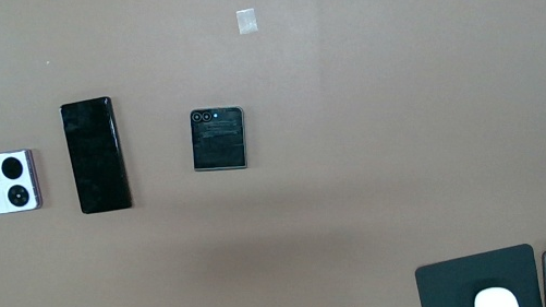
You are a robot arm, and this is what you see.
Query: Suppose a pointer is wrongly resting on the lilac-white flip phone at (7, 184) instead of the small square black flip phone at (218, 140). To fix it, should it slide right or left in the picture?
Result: right
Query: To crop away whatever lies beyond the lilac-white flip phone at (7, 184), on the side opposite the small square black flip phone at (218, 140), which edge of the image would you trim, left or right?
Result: left
